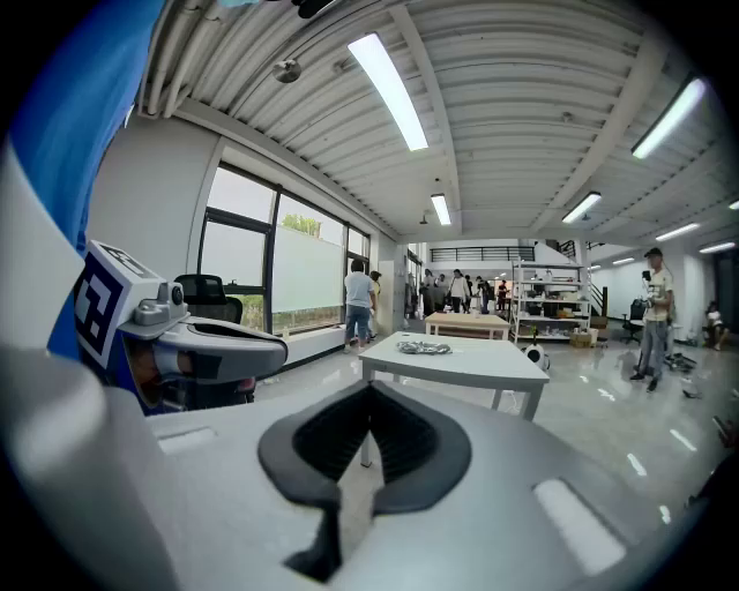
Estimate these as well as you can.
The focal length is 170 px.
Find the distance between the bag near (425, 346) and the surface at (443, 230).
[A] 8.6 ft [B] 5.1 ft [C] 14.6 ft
C
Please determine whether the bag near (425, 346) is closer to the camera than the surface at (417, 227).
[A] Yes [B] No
A
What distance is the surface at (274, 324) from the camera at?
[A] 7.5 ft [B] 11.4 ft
A
